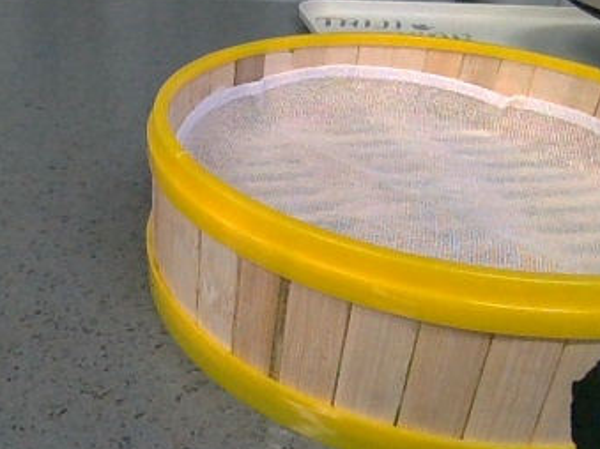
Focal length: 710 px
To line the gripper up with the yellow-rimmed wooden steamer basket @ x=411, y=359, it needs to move 4.3 cm right.
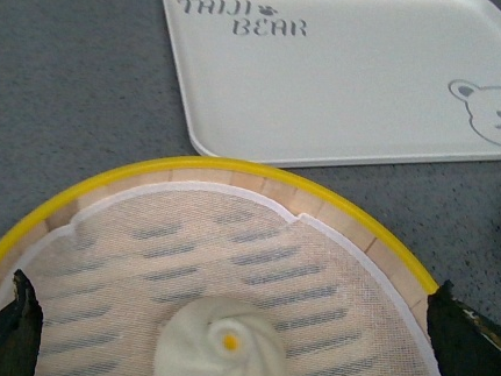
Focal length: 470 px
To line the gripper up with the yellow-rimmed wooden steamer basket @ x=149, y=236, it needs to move 3.0 cm left.
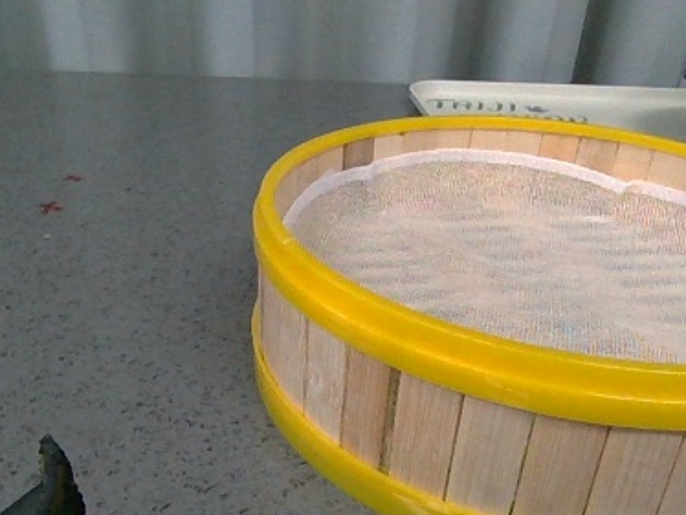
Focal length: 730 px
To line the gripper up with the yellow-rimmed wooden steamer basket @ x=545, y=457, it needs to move 4.8 cm right.
